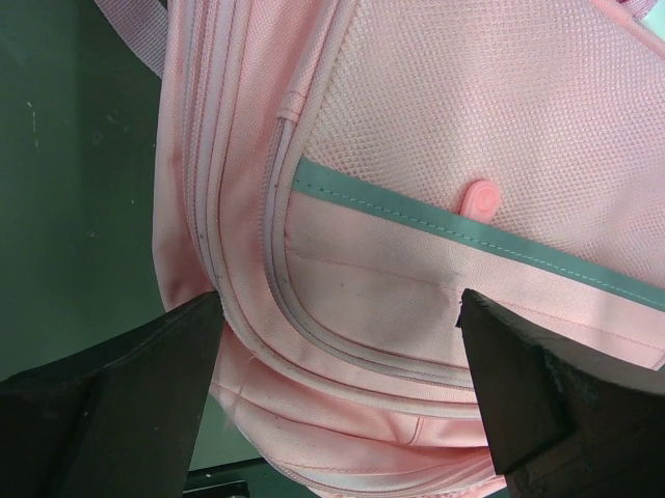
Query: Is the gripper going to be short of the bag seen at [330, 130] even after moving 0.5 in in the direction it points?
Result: yes
